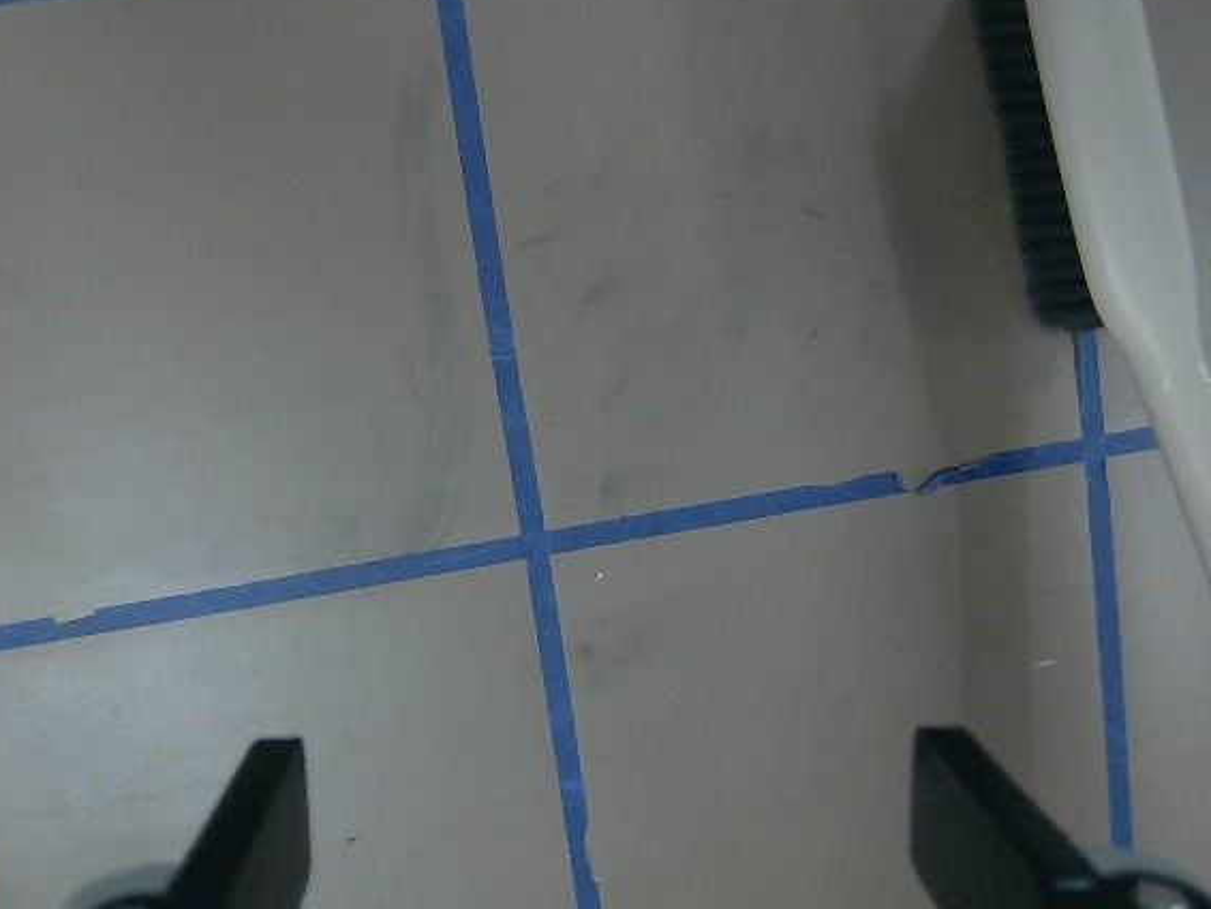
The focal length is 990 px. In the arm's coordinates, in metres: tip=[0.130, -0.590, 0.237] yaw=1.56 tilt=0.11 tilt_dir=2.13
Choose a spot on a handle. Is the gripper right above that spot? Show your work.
Handle: pixel (1090, 31)
Where the gripper would land: (514, 517)
Gap right in the image ≈ 0.199 m
Gap up in the image ≈ 0.172 m
Image right, in the arm's axes = (cos(yaw), sin(yaw)) = (cos(1.56), sin(1.56)) = (0.011, 1.000)
Image up, in the arm's axes = (-sin(yaw), cos(yaw)) = (-1.000, 0.011)
Move = gap right * image right + gap up * image up = 0.199 * (0.011, 1.000) + 0.172 * (-1.000, 0.011) = (-0.170, 0.201) m
Goal = tip + move = (0.130, -0.590) + (-0.170, 0.201) = (-0.040, -0.389) m
Distance to move = sqrt((-0.170)^2 + 0.201^2) = 0.263 m
Lined up (within 0.02 m)? 0.263 >= 0.02, so no
